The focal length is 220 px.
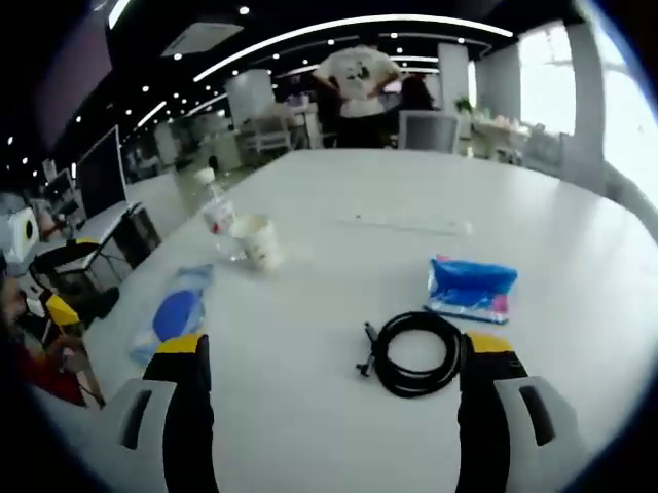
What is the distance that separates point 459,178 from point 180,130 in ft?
19.301

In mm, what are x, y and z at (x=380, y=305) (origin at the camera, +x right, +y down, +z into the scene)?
(62, 81, 269)

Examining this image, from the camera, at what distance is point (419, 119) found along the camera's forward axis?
44.41 inches

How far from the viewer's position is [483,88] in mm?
3176

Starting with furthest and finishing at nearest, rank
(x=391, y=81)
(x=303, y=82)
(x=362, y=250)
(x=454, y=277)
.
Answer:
(x=303, y=82), (x=391, y=81), (x=362, y=250), (x=454, y=277)

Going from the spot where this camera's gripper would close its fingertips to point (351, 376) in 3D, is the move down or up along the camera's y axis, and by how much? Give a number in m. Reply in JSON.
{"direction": "down", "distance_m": 0.087}

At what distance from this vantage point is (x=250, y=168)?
3686 mm

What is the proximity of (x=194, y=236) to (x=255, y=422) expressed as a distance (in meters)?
0.464

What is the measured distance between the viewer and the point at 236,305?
0.293 metres

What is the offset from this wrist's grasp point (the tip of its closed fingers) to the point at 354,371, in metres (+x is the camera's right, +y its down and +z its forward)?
(0.011, 0.083, 0.076)

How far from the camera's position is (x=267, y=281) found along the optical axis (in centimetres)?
32.7

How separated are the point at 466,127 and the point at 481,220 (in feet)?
13.735

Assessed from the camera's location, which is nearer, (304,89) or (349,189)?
(349,189)

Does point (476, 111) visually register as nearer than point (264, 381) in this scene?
No

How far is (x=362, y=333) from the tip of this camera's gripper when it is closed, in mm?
127

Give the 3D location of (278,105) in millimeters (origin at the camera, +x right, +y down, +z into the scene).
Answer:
(-723, -1818, 2411)

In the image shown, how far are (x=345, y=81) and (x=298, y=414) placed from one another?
1854 mm

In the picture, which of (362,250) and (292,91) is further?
(292,91)

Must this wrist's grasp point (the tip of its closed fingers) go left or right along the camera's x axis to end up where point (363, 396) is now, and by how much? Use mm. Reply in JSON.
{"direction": "right", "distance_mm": 20}

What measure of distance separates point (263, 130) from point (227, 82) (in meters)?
3.123

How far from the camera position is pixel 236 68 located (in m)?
3.568

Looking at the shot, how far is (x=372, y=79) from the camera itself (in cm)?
128.2

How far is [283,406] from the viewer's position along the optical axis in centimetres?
17.6

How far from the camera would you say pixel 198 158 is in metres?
4.413

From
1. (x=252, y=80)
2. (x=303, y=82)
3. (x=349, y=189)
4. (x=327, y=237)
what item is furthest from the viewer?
(x=252, y=80)

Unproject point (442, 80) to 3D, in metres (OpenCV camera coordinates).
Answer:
(2.498, -3.693, 3.472)

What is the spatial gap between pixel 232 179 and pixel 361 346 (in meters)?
3.931
